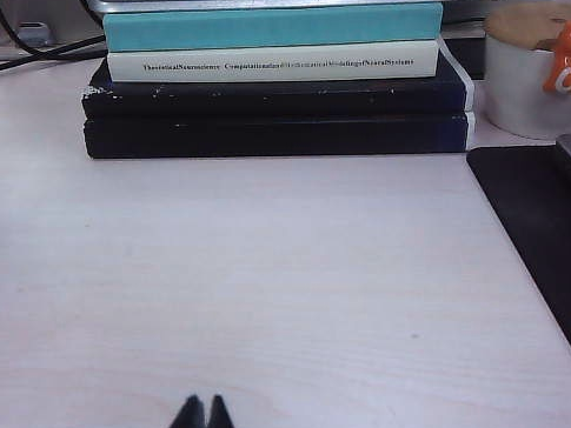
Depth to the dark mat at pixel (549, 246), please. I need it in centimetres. From the lens, the dark mat at pixel (549, 246) is about 32 centimetres away.
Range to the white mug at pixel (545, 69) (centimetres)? Relative to the camera, the white mug at pixel (545, 69) sits at a depth of 39 centimetres.
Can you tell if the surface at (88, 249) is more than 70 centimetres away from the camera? No.
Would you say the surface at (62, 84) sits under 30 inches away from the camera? Yes.
